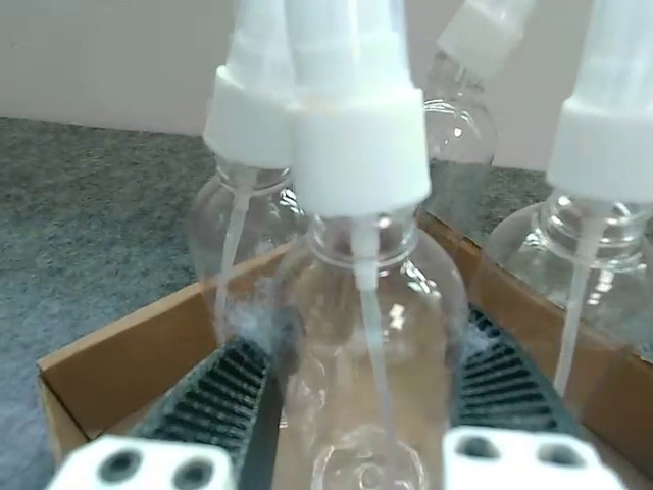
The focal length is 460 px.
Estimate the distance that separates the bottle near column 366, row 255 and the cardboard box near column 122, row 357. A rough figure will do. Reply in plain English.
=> approx 5 in
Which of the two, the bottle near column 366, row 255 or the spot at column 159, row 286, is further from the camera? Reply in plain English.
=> That's the spot at column 159, row 286.
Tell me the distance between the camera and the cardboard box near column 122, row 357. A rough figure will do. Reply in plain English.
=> Close to 6 in.
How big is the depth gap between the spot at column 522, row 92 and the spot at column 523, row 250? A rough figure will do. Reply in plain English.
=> The spot at column 522, row 92 sits 6 in further back.
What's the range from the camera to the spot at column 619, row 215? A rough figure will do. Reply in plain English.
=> Its depth is about 4 in.
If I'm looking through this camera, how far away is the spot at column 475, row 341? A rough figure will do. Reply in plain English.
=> 4 in.
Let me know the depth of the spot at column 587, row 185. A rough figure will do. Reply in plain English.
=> About 4 in.
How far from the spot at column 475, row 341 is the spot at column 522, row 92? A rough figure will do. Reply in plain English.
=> It's about 9 in.
